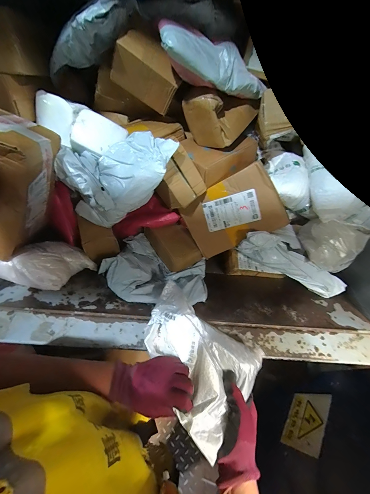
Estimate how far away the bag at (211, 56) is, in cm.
46.1
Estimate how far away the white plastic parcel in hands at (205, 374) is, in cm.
39.8
